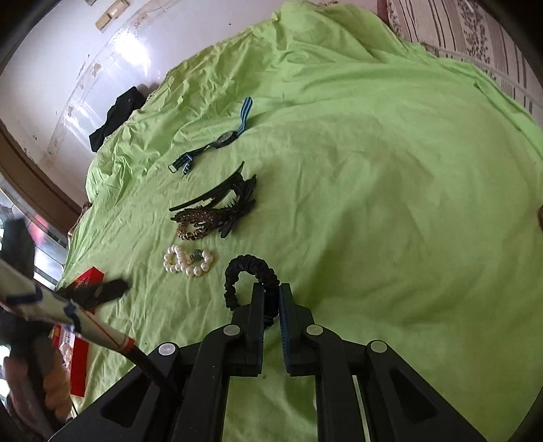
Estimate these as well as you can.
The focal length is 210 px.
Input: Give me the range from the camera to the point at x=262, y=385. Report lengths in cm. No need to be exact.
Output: Approx. 11 centimeters.
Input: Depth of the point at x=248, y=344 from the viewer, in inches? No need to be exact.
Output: Approx. 3 inches.
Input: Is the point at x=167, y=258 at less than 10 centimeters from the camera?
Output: No.
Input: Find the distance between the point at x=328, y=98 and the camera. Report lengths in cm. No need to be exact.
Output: Approx. 24 centimeters.
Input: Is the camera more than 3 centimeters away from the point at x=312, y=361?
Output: Yes.
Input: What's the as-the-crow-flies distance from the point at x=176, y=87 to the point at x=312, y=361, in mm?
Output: Approx. 579 millimeters.
